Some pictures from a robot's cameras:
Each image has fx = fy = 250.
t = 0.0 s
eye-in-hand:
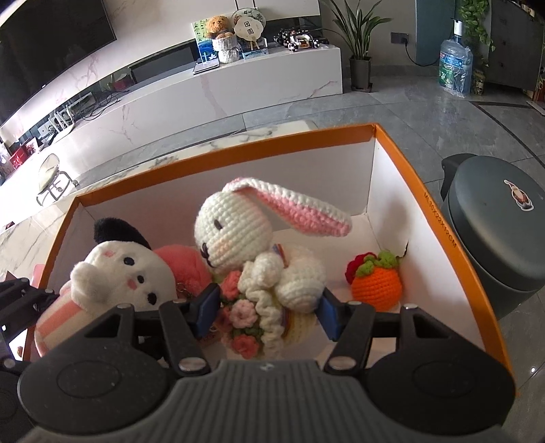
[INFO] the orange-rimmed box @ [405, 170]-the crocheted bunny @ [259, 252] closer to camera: crocheted bunny
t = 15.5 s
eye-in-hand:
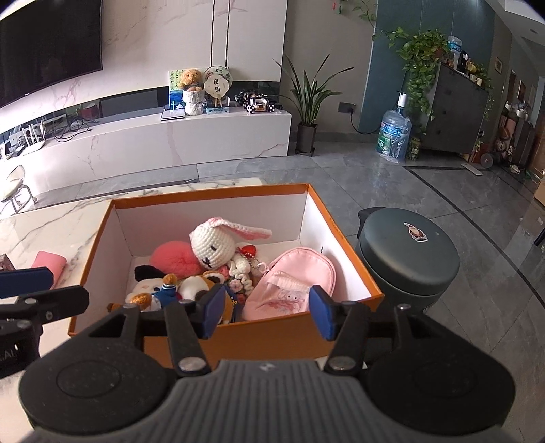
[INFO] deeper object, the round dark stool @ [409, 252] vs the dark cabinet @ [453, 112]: dark cabinet
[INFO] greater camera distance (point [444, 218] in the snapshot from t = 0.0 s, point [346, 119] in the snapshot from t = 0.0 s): point [346, 119] in the snapshot from t = 0.0 s
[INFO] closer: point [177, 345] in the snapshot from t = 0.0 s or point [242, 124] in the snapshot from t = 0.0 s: point [177, 345] in the snapshot from t = 0.0 s
